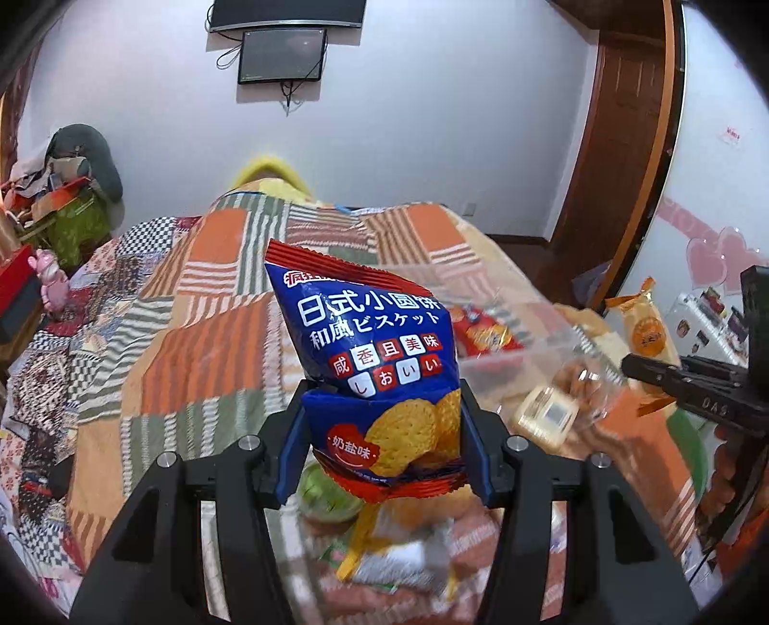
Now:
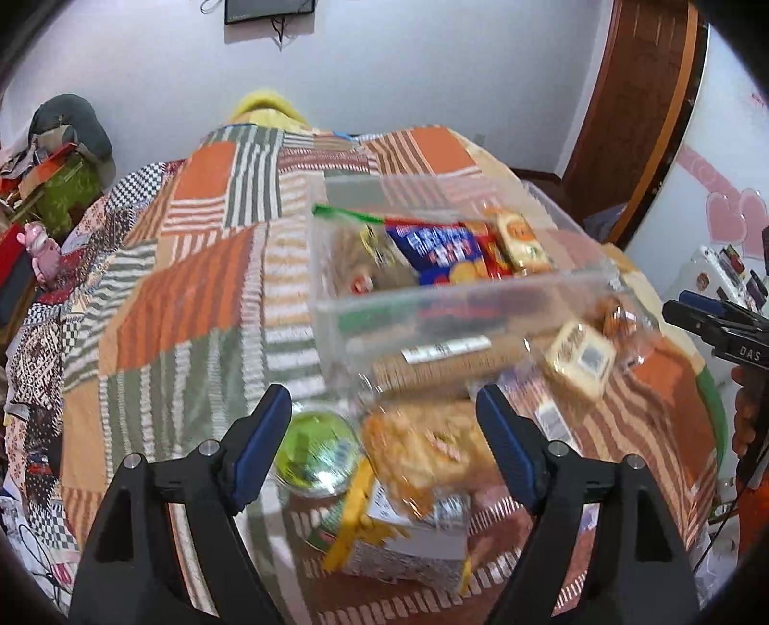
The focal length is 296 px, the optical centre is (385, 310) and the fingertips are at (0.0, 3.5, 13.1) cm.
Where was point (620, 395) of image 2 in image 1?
[587, 443]
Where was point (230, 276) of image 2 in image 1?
[251, 343]
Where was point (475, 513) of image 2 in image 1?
[456, 537]
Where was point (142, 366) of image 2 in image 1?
[167, 413]
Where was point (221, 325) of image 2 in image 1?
[245, 386]
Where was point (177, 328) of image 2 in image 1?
[201, 384]
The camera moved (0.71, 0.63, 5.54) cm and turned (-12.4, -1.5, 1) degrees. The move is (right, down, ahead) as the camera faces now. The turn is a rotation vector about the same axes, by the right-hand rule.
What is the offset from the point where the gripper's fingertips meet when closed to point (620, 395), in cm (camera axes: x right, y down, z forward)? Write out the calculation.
Match in image 1: (587, 443)
Lens distortion: too large to triangulate
Estimated depth ≈ 19.4 cm
Right of the camera ≈ 21.1 cm
Down from the camera ≈ 7.6 cm
From the fingertips = (right, down, depth) − fingertips = (21.1, 7.6, 19.4) − (0.0, 3.5, 13.1) = (21.1, 4.1, 6.3) cm
Between the fingers? no
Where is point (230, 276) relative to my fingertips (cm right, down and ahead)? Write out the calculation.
Match in image 1: (251, 343)
Lens distortion: too large to triangulate
Estimated depth ≈ 25.6 cm
Right of the camera ≈ -14.9 cm
Down from the camera ≈ -3.3 cm
From the fingertips = (right, down, depth) − fingertips = (-14.9, -3.3, 25.6) − (0.0, 3.5, 13.1) = (-14.9, -6.8, 12.5) cm
Between the fingers? no
